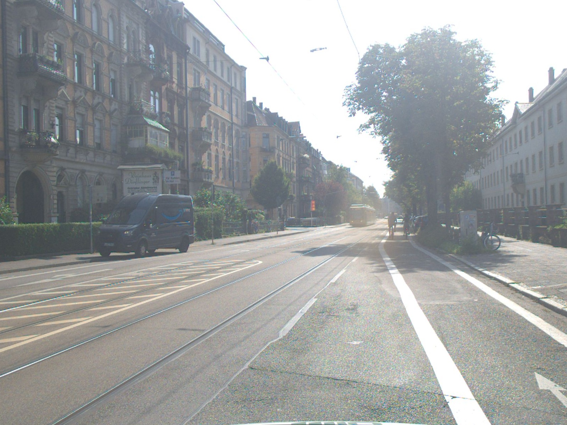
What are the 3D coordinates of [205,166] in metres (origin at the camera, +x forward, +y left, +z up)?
(56.17, 7.57, 4.25)

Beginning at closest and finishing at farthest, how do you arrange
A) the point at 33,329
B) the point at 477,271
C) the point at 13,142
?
the point at 33,329, the point at 477,271, the point at 13,142

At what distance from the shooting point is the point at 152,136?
45646 millimetres

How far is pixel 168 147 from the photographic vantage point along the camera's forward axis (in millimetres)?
43202

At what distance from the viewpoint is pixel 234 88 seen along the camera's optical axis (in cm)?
6943

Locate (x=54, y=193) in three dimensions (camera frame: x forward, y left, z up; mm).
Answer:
(33446, 13165, 1038)

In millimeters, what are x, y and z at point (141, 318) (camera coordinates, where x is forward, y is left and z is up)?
(9014, 2205, -1571)

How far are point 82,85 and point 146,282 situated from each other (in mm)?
26494

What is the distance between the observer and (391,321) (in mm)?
8030

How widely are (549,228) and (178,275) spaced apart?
16.7 m

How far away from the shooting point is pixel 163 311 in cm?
955

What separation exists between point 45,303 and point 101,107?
30.3m

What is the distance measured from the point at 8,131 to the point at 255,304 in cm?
2455

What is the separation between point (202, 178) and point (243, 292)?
44.8m

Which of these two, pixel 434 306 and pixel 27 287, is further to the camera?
pixel 27 287

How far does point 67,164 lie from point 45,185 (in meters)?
2.42

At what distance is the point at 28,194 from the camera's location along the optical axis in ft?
111

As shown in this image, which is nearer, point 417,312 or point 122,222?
point 417,312

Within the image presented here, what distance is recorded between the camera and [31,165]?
31.5 metres

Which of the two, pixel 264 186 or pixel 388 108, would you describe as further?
pixel 264 186

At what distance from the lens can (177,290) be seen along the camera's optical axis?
490 inches

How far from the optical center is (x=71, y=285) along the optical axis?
13833mm

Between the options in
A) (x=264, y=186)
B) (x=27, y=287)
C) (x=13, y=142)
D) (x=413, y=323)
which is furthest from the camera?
(x=264, y=186)
